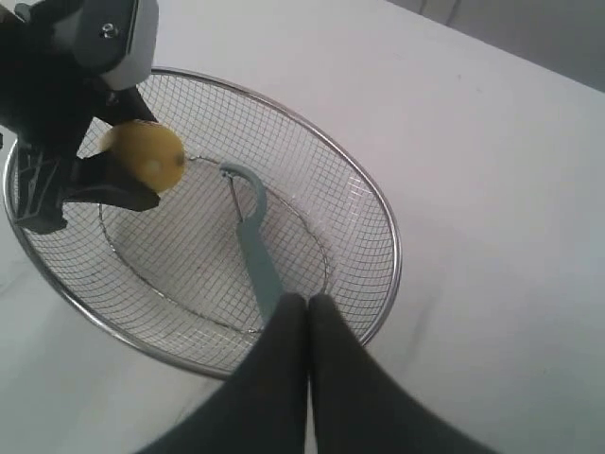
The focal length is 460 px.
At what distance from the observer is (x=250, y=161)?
43.0 cm

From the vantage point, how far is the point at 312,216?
1.357ft

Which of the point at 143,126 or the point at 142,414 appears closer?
the point at 143,126

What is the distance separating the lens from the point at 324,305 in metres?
0.11

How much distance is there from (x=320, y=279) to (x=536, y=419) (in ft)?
0.64

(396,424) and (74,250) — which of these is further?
(74,250)

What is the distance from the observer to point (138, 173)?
281 mm

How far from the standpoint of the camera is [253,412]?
68 mm

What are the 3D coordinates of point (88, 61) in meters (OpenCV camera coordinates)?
(-0.101, -0.069, 0.222)

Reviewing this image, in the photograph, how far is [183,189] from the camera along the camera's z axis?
16.44 inches

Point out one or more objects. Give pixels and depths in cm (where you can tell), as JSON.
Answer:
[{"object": "pale teal peeler", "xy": [254, 247], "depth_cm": 38.1}, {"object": "silver wire-mesh basket", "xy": [389, 227]}, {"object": "yellow lemon", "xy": [145, 156], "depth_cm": 28.0}]

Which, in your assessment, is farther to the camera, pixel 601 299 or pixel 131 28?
pixel 601 299

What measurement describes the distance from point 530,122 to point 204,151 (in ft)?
1.12

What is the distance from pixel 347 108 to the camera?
1.601 feet

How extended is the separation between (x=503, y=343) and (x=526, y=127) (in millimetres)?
237

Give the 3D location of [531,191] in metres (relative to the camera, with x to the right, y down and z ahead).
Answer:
(0.225, -0.014, 0.458)

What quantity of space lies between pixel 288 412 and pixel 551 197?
1.511ft

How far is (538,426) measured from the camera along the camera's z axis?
35.7 cm
